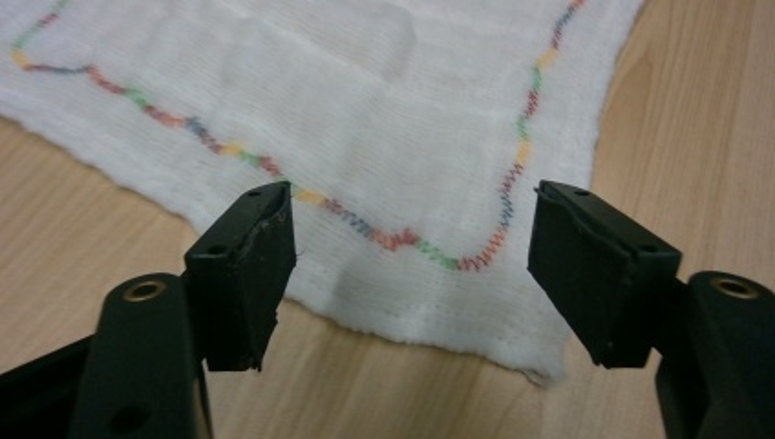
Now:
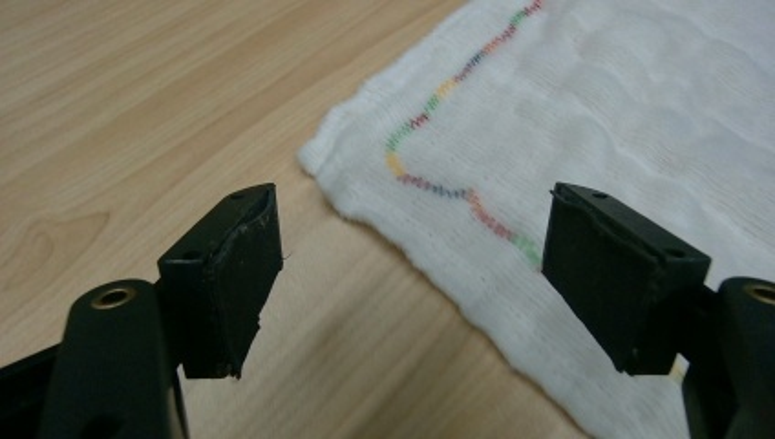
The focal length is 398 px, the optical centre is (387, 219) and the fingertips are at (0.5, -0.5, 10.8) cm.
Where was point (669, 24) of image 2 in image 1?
out of view
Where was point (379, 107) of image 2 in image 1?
[7, 15]
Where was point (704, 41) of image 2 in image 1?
out of view
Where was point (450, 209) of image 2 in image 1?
[70, 83]
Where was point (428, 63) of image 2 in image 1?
out of view
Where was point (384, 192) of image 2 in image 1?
[10, 83]
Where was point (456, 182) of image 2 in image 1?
[78, 61]
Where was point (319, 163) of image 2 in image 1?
out of view
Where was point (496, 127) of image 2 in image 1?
[116, 8]
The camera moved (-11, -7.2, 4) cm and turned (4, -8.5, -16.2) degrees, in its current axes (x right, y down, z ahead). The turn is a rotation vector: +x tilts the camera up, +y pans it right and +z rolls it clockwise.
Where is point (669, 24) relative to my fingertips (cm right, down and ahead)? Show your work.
Same point in image 1: out of view, so can't triangulate
Depth ≈ 19.1 cm
Right of the camera ≈ 13.7 cm
Down from the camera ≈ -9.5 cm
From the fingertips = (right, down, depth) - fingertips = (13.7, -9.5, 19.1) - (0.5, -0.5, 10.8) = (13.2, -9.0, 8.3) cm
Between the fingers? no
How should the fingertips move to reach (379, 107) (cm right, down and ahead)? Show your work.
Same point in image 1: (7, 15)
Lens distortion: small
Corrected for the turn = (7, 15) rotated by (-4, 8.5, 16.2) degrees = (172, -8)
Shift in x = 172 - 379 = -207 px
Pixels from centre = 172 - 387 = -215 px
Depth = (focal length · move right - pixels from centre · move ahead) / shift = (398 · (-11) - (-215) · 4) / (-207) = (-4378 - (-860)) / (-207) = -3518 / (-207) = 17.0 cm
Right of the camera = (x - centre x) · depth / focal length = (379 - 387) · 17.0 / 398 = -0.3 cm
Down from the camera = (y - centre y) · depth / focal length = (107 - 219) · 17.0 / 398 = -4.8 cm
From the fingertips = (right, down, depth) - fingertips = (-0.3, -4.8, 17.0) - (0.5, -0.5, 10.8) = (-0.8, -4.3, 6.2) cm
Between the fingers? no
